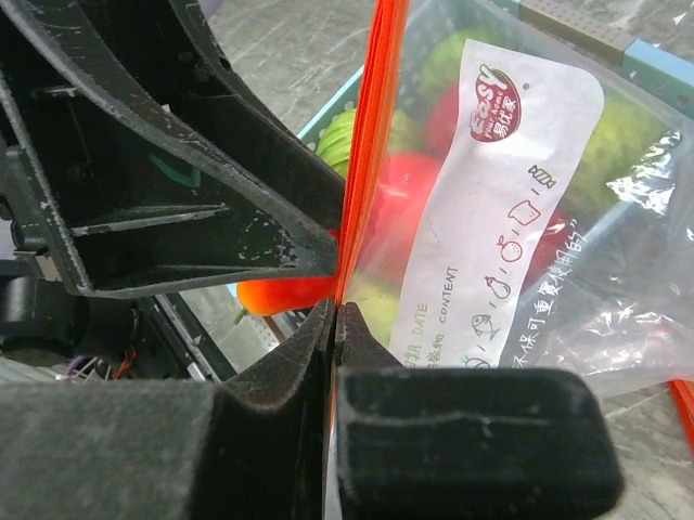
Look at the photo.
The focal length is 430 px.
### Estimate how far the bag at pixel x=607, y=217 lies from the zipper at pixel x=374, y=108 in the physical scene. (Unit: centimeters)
My estimate is 16.1 centimeters.

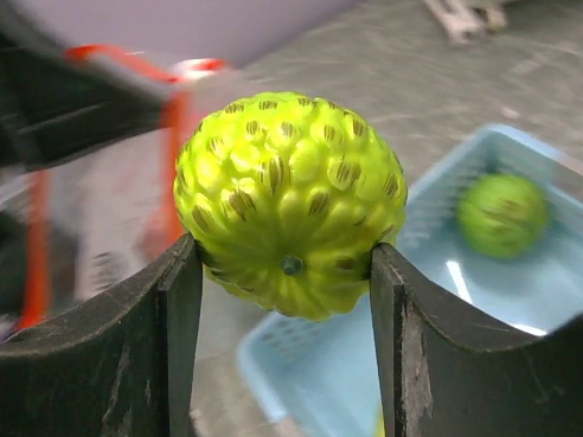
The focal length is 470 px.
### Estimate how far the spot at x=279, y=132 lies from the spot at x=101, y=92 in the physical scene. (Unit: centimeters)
My estimate is 16.3 centimeters.

